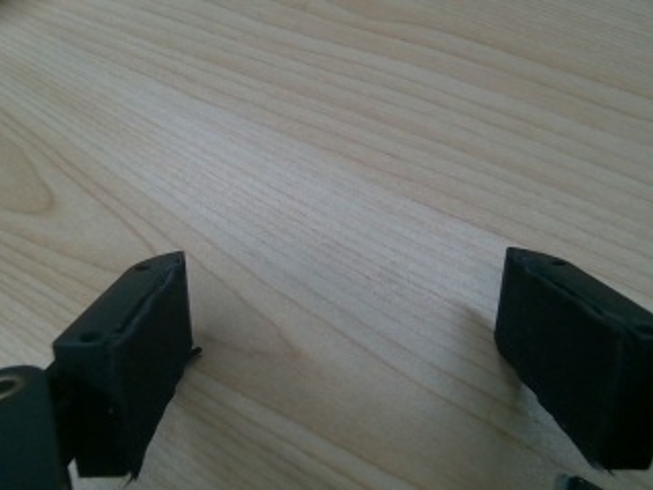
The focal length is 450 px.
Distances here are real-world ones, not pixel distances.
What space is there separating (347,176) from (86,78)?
9.7cm

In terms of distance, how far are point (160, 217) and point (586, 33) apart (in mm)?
164

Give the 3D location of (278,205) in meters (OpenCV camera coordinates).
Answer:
(-0.014, -0.011, 0.124)

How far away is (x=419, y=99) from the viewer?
0.479 ft

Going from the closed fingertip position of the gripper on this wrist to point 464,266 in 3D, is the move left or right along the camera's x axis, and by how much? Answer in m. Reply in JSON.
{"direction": "right", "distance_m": 0.032}

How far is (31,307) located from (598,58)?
19.5cm

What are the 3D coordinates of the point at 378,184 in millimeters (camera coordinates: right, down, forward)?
(15, -17, 128)

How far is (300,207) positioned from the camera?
124 mm

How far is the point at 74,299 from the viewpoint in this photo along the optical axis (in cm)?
10.7

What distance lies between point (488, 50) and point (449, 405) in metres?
0.12

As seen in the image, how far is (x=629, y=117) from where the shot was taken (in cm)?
14.5

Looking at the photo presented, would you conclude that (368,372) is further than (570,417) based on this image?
Yes

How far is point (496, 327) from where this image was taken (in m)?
0.11

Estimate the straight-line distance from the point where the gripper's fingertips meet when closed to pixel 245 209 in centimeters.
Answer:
3.2

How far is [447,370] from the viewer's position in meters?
0.10

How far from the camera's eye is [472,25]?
0.17m

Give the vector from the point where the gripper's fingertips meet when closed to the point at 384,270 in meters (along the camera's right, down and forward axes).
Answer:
(0.011, 0.000, 0.002)

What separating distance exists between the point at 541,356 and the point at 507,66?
11.5 centimetres

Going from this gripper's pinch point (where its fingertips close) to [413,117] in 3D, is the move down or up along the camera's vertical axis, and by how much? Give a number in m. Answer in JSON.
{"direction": "up", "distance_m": 0.047}

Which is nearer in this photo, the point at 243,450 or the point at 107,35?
the point at 243,450

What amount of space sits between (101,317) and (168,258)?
0.071 feet

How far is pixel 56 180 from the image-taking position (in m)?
0.12

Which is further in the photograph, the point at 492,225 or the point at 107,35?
the point at 107,35

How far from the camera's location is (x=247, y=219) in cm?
12.1

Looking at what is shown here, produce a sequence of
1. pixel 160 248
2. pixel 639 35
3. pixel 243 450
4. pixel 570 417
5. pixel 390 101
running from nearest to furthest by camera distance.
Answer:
pixel 570 417, pixel 243 450, pixel 160 248, pixel 390 101, pixel 639 35

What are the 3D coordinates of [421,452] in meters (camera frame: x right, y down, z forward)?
(0.020, 0.044, 0.094)

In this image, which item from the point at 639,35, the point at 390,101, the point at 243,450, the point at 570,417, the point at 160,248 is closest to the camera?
the point at 570,417
